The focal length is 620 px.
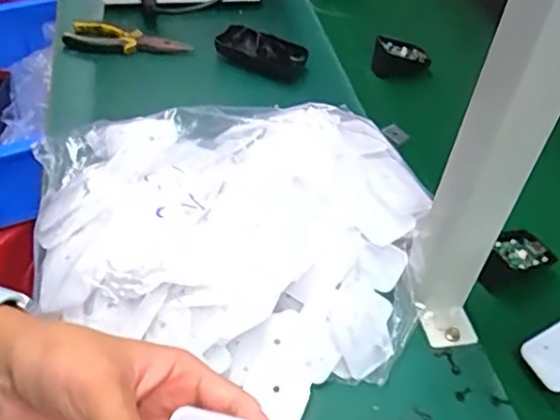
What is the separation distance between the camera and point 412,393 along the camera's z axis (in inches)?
18.23

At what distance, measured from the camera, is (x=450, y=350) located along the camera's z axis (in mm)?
493

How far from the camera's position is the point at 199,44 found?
75.8 centimetres

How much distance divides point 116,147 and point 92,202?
3.78 inches

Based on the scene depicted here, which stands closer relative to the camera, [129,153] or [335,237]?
[335,237]

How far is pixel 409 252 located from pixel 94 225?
0.852 feet

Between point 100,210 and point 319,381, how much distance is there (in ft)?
0.764

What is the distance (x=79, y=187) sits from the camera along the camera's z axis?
0.539 metres

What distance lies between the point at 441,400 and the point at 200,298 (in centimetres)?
19.1

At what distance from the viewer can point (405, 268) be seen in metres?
0.498

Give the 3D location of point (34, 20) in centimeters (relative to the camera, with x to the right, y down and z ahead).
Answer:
(-43.2, -33.4, 106.3)

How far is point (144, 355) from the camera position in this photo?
1.069 ft

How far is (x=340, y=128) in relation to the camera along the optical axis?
22.73 inches

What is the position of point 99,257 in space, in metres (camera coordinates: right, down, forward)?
(-0.141, 0.037, 0.476)

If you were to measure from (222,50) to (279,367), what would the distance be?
1.430 ft

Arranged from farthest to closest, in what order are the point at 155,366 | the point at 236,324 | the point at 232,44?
1. the point at 232,44
2. the point at 236,324
3. the point at 155,366

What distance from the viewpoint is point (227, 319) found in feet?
1.490

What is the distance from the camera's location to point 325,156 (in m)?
0.558

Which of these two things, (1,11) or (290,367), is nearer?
(290,367)

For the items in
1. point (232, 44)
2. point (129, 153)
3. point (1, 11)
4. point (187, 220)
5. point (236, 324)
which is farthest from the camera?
point (1, 11)

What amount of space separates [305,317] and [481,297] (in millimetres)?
167

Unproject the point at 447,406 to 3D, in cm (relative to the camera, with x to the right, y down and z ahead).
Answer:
(12.1, 14.2, 45.9)
